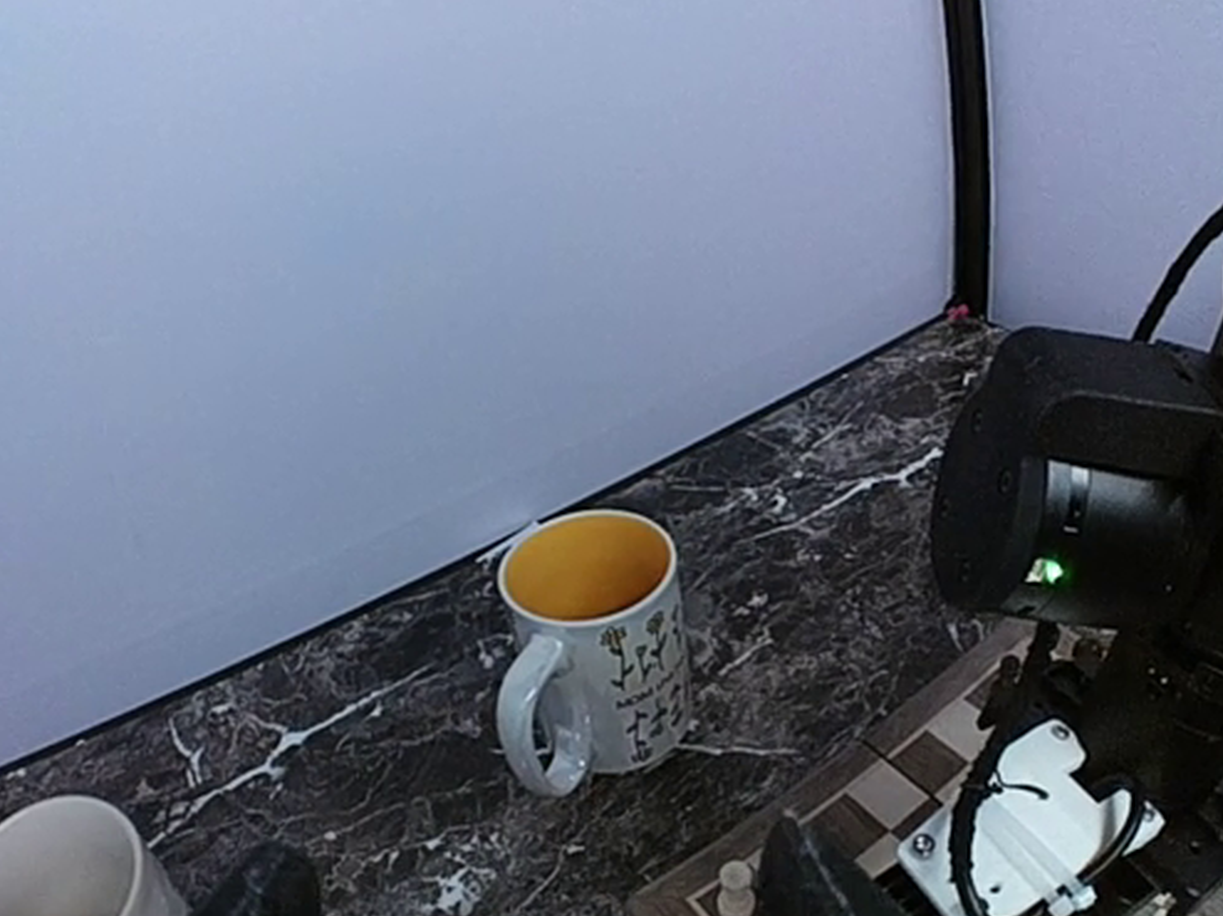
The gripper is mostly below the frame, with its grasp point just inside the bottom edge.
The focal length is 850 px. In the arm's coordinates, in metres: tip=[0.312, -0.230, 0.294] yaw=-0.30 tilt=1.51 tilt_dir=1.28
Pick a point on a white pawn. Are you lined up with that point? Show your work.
White pawn: pixel (743, 894)
Spot straight below the gripper: below the picture
Offset right in the picture ≈ 0.023 m
Offset up in the picture ≈ -0.009 m (measured in the arm's xy plane; from this camera angle, the point appears above the landing spot)
Picture right, in the arm's axes = (cos(yaw), sin(yaw)) = (cos(-0.30), sin(-0.30)) = (0.955, -0.296)
Picture up, in the arm's axes = (-sin(yaw), cos(yaw)) = (0.296, 0.955)
Move = offset right × picture right + offset up × picture up = 0.023 × (0.955, -0.296) + (-0.009) × (0.296, 0.955) = (0.019, -0.015) m
Goal = tip + move = (0.312, -0.230) + (0.019, -0.015) = (0.331, -0.245) m
Distance to move = √(0.019² + (-0.015)²) = 0.024 m
Lined up (within 0.02 m)? 0.024 ≥ 0.02, so no
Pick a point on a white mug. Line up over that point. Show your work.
White mug: pixel (587, 585)
Spot straight below the gripper: below the picture
Offset right in the picture ≈ -0.006 m
Offset up in the picture ≈ 0.299 m
Picture right, in the arm's axes = (cos(yaw), sin(yaw)) = (cos(-0.30), sin(-0.30)) = (0.955, -0.296)
Picture up, in the arm's axes = (-sin(yaw), cos(yaw)) = (0.296, 0.955)
Move = offset right × picture right + offset up × picture up = -0.006 × (0.955, -0.296) + 0.299 × (0.296, 0.955) = (0.083, 0.287) m
Goal = tip + move = (0.312, -0.230) + (0.083, 0.287) = (0.395, 0.057) m
Distance to move = √(0.083² + 0.287²) = 0.299 m
Lined up already (within 0.02 m)? 0.299 ≥ 0.02, so no
